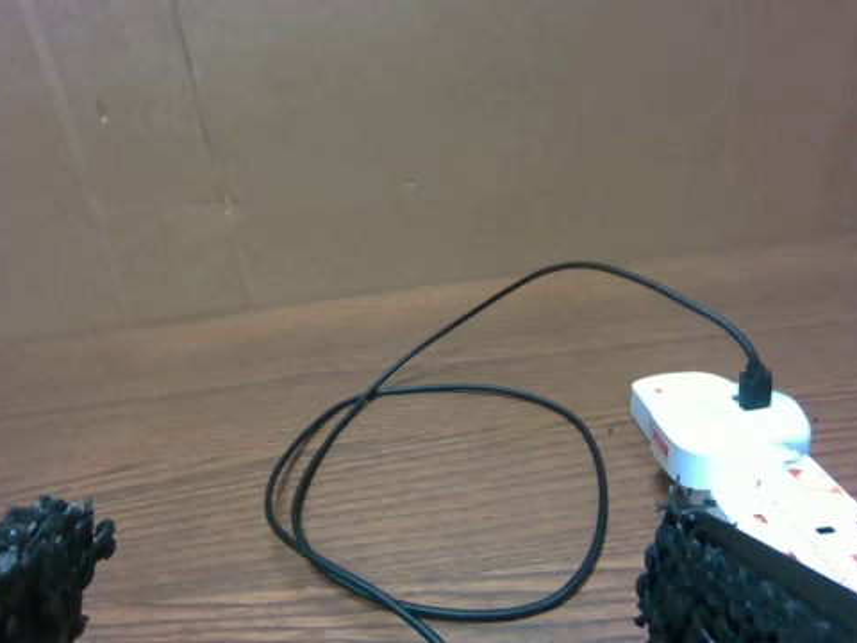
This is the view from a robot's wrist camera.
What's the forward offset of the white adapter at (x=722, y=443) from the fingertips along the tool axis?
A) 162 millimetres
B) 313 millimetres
A)
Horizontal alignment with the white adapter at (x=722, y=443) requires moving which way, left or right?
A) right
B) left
A)
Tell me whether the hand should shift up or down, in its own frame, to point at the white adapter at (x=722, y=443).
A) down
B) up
A)
